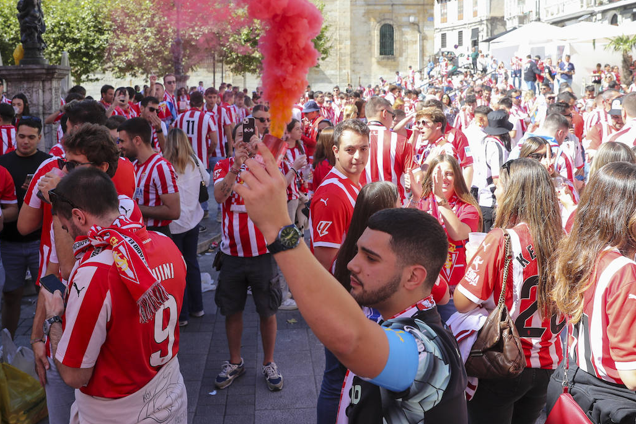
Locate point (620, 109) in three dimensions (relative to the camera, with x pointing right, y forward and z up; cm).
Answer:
(457, 1010, 155)

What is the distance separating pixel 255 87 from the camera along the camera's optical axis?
33245 millimetres

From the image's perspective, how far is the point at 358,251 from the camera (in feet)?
7.08

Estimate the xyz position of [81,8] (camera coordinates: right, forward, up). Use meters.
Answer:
(-8.59, 23.78, 7.39)

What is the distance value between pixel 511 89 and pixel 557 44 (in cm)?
551

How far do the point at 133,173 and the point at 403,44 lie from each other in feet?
156

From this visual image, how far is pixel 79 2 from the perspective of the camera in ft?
76.1

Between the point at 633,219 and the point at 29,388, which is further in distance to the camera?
the point at 29,388

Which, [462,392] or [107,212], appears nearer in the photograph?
[462,392]

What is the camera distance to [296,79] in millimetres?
3736

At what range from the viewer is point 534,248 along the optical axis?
3317mm

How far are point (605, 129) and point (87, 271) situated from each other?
8451 mm

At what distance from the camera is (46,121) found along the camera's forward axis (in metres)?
9.62

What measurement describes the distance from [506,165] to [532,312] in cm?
85

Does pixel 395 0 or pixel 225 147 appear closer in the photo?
pixel 225 147

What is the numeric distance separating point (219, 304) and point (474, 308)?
8.25 feet

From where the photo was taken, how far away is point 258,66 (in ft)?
23.6

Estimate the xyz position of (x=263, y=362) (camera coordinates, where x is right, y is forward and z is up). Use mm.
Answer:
(-451, 5477, -1254)

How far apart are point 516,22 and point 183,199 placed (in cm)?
5453

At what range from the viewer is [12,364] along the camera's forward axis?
4607 mm

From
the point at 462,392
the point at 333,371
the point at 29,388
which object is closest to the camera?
the point at 462,392

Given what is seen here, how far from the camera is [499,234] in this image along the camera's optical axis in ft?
10.9

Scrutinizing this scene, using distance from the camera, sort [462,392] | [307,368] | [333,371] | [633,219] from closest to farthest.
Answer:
[462,392]
[633,219]
[333,371]
[307,368]
